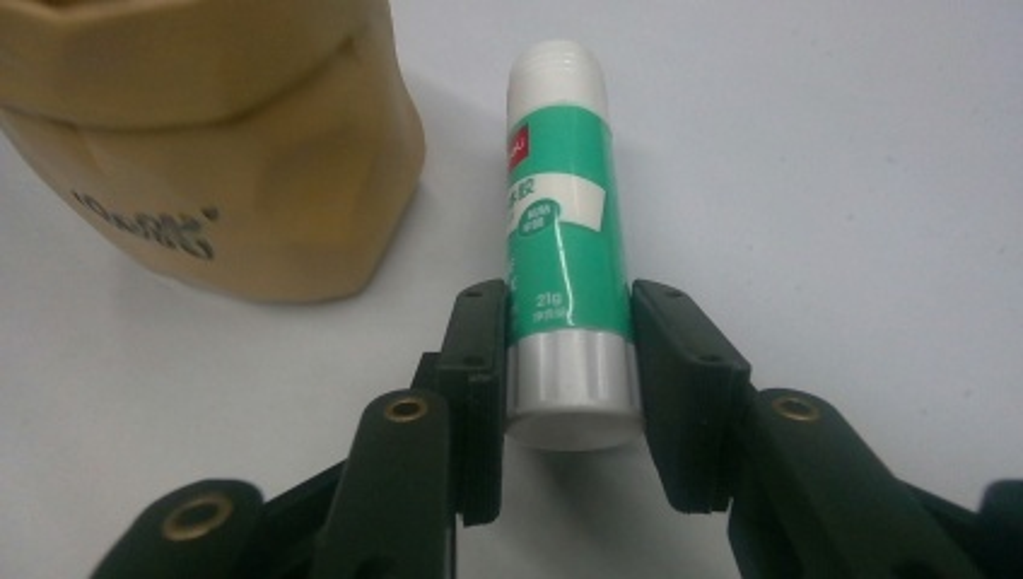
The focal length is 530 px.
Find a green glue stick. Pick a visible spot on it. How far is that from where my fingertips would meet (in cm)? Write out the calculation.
Where the fingertips would meet: at (554, 320), depth ≈ 11.2 cm
Green glue stick: at (573, 392), depth ≈ 7.9 cm
Forward = object depth - fingertip depth = 7.9 - 11.2 = -3.3 cm
Right of the fingertips ≈ 0.0 cm
Down from the fingertips ≈ 0.9 cm
Total distance = √(forward² + right² + down²) = √((-3.3)² + 0.0² + 0.9²) = 3.4 cm
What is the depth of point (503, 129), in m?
0.166
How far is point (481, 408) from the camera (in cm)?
6.9
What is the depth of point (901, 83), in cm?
17.2
